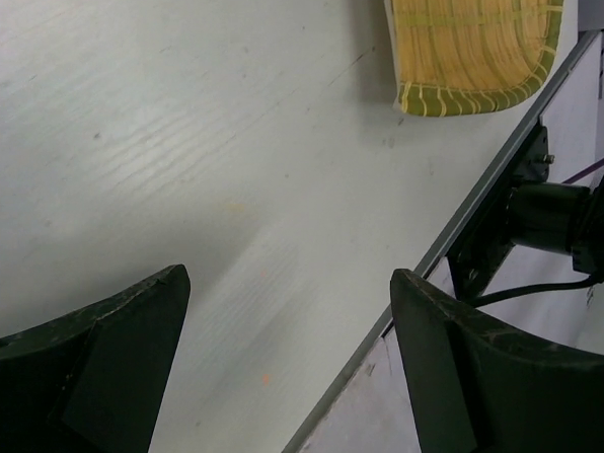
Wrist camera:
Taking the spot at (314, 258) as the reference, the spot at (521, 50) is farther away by 8.2 cm.
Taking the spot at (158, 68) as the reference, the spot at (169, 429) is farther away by 3.2 cm.
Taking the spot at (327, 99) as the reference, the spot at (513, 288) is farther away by 22.4 cm.
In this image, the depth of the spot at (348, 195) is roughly 22.7 cm.
